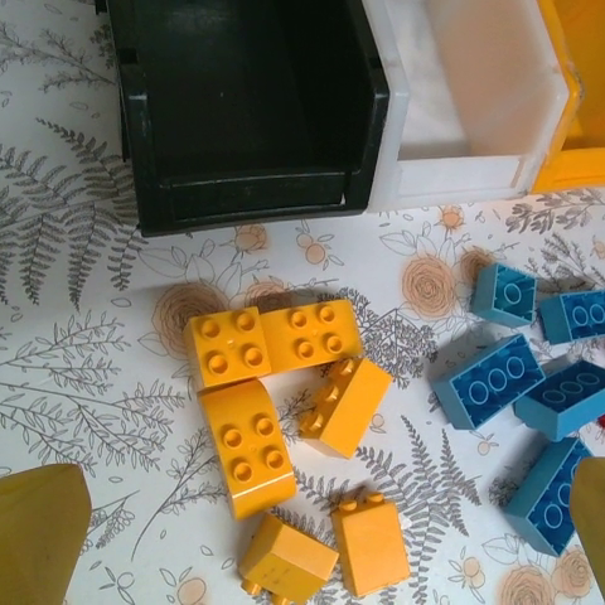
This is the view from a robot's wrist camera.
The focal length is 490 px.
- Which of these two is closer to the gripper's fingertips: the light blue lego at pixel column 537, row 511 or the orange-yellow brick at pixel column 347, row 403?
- The orange-yellow brick
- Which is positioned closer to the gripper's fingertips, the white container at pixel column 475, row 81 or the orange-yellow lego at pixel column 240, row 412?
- The orange-yellow lego
